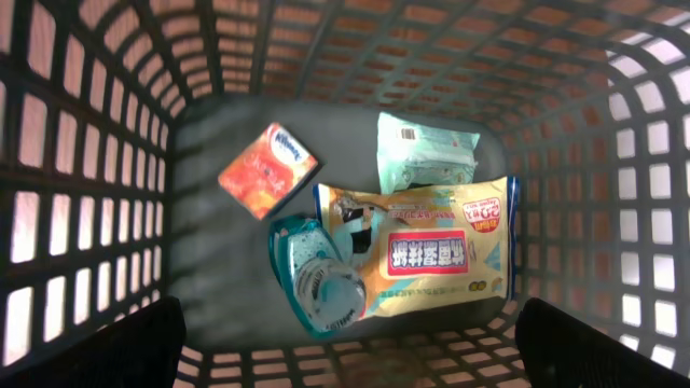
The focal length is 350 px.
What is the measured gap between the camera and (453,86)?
29.8cm

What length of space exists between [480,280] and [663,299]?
0.140m

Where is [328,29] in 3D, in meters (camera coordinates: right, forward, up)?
(-0.012, 0.218, 0.103)

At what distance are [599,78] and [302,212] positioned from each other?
0.274 m

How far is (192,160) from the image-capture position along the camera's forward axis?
310mm

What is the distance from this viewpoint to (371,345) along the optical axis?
1.063 feet

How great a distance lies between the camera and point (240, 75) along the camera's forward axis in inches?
11.04

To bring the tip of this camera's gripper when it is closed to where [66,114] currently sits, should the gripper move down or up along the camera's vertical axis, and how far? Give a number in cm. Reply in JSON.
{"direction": "up", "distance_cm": 7.0}

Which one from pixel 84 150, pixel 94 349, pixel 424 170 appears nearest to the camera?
pixel 94 349

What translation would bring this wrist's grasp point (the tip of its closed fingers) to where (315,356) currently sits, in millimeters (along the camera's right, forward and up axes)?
(-27, 206, -106)

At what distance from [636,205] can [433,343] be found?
0.207 metres

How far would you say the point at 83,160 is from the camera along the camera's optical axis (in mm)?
171

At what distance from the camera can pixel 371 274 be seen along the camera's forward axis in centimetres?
33.2

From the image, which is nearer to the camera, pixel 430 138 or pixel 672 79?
pixel 672 79

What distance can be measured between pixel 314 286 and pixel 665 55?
0.279 metres

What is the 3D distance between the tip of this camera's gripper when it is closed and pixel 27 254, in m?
0.134

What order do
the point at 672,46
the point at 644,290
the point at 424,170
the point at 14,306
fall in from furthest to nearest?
the point at 424,170 > the point at 644,290 > the point at 672,46 > the point at 14,306

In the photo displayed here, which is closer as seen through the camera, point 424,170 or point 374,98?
point 374,98

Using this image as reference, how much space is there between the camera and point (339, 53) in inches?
9.68

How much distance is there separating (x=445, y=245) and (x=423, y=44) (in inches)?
7.43

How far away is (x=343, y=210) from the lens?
1.044ft

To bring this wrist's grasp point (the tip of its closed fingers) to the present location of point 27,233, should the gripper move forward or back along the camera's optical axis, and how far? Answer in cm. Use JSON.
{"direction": "forward", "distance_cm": 4.2}

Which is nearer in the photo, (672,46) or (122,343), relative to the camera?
(122,343)

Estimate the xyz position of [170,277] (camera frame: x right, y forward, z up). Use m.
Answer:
(-0.152, 0.298, -0.071)

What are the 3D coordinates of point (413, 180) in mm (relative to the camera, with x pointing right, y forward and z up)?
(66, 354, 14)

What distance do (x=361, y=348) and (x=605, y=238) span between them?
232 mm

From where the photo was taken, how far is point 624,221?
281 mm
